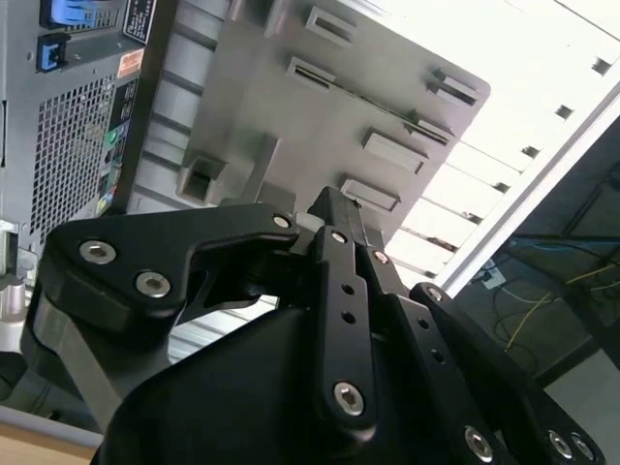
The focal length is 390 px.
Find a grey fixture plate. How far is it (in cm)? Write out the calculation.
Position in the image: (253, 101)
Endpoints: (207, 82), (447, 153)
Size in the image = sqrt((447 - 207)^2 + (153 - 82)^2) = 250 px
Physical size: about 21.6 cm
Distance = focal length * physical size / size in the image = 390 * 21.6 / 250 = 33.7 cm
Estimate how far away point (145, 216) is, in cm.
9.0
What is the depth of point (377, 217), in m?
0.378
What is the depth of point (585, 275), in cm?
138.0
